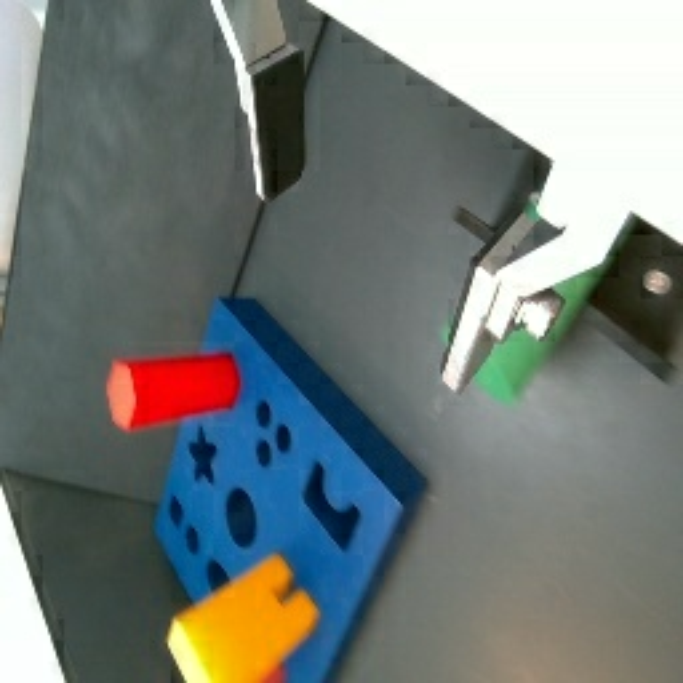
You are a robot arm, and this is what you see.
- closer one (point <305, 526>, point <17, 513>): Point <305, 526>.
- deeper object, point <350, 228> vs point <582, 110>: Point <350, 228>.
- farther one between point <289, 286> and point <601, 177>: Point <289, 286>.
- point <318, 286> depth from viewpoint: 392 mm.
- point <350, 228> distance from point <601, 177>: 311 mm.
